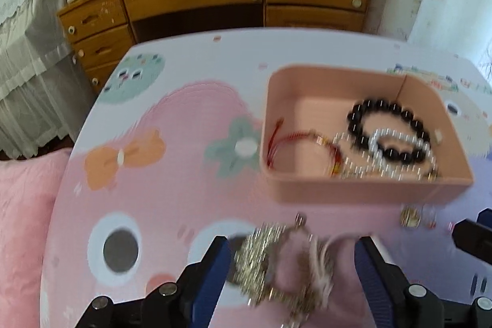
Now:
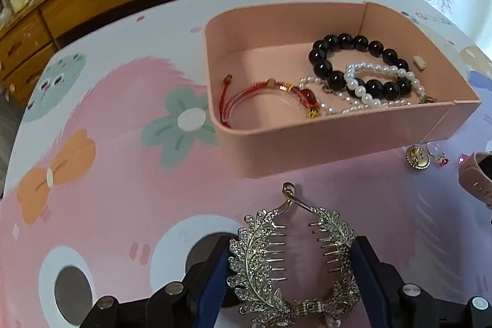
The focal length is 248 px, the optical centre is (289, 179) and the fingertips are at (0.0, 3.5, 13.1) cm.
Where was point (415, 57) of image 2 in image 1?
[436, 131]
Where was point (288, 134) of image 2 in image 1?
[311, 184]
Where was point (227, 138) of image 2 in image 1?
[267, 175]
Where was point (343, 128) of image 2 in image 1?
[351, 187]
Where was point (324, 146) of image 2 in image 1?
[336, 195]
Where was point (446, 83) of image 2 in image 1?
[452, 160]
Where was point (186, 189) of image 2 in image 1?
[230, 199]
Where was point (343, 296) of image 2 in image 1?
[315, 298]
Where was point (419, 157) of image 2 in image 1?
[413, 217]
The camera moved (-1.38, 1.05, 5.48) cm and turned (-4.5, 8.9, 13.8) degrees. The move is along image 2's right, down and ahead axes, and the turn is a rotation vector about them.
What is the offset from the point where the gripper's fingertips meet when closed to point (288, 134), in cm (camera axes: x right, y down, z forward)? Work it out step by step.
Same point in image 1: (311, 184)
Lens distortion: small
With the camera's turn undone = (311, 184) rotated by (4.5, -8.9, -13.8) degrees = (271, 164)
Shift in y = 164 − 134 = 30 px
Pixels from centre = 164 − 179 = -15 px
Depth = (focal length × move down − pixels from centre × move ahead) ÷ shift = (248 × 1.05 − (-15) × 5.48) ÷ 30 = (260.4 − (-82.2)) ÷ 30 = 342.6 ÷ 30 = 11.4 cm
Right of the camera = (x − centre x) × depth ÷ focal length = (288 − 289) × 11.4 ÷ 248 = 0.0 cm
Down from the camera = (y − centre y) × depth ÷ focal length = (134 − 179) × 11.4 ÷ 248 = -2.1 cm
From the fingertips = (right, down, depth) − fingertips = (0.0, -2.1, 11.4) − (0.0, 3.5, 13.1) = (0.0, -5.6, -1.7) cm
Is that point where the fingertips would close? no
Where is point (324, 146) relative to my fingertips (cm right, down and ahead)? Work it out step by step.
Same point in image 1: (336, 195)
Lens distortion: small
With the camera's turn undone = (336, 195) rotated by (4.5, -8.9, -13.8) degrees = (297, 169)
Shift in x = 297 − 324 = -27 px
Pixels from centre = 297 − 289 = 8 px
Depth = (focal length × move right − pixels from centre × move ahead) ÷ shift = (248 × (-1.38) − 8 × 5.48) ÷ (-27) = (-342.24 − 43.84) ÷ (-27) = -386.08 ÷ (-27) = 14.3 cm
Right of the camera = (x − centre x) × depth ÷ focal length = (324 − 289) × 14.3 ÷ 248 = 2.0 cm
Down from the camera = (y − centre y) × depth ÷ focal length = (146 − 179) × 14.3 ÷ 248 = -1.9 cm
From the fingertips = (right, down, depth) − fingertips = (2.0, -1.9, 14.3) − (0.0, 3.5, 13.1) = (2.0, -5.4, 1.2) cm
Is that point where the fingertips would close? no
